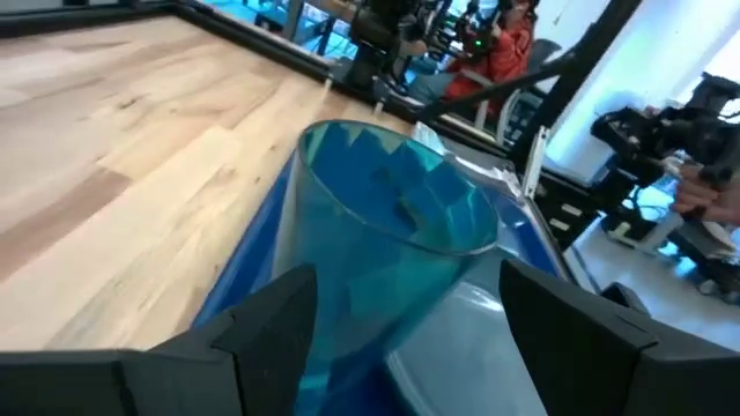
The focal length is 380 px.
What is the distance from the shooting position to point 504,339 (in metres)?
0.323

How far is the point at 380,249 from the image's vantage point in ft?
0.384

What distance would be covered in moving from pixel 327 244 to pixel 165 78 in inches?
19.00

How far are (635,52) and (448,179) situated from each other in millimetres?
4361

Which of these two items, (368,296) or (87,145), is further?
(87,145)

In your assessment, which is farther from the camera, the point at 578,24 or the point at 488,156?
the point at 578,24

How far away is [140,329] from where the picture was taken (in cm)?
22.3

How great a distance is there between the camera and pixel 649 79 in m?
3.550

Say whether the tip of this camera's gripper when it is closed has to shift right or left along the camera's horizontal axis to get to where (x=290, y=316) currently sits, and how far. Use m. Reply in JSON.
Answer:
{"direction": "left", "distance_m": 0.028}

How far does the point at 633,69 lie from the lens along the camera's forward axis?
354.3 cm

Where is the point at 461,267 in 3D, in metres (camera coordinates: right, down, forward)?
(0.030, 0.019, 0.128)

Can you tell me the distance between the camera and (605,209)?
822mm

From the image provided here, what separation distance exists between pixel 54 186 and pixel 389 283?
29.2cm

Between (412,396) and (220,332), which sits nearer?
(220,332)

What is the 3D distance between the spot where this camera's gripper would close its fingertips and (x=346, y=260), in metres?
0.023

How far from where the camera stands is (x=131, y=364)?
0.037 m

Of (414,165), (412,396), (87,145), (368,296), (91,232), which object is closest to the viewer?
(368,296)

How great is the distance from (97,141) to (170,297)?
18.9cm

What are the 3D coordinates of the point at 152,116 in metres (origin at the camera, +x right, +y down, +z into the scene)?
(-0.240, -0.104, 0.403)

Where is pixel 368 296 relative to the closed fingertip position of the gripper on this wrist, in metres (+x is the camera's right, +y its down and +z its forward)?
(-0.012, 0.009, 0.017)

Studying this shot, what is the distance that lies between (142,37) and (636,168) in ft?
3.076

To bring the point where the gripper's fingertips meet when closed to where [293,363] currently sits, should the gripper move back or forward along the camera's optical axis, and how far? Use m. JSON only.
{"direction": "back", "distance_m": 0.025}

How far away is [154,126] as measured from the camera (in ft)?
1.279

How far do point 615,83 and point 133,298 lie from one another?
4.406 metres

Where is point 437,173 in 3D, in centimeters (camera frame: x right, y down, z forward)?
(3.1, -1.8, 18.2)

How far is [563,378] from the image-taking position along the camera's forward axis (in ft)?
0.251

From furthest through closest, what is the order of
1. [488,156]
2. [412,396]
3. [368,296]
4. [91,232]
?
1. [488,156]
2. [91,232]
3. [412,396]
4. [368,296]
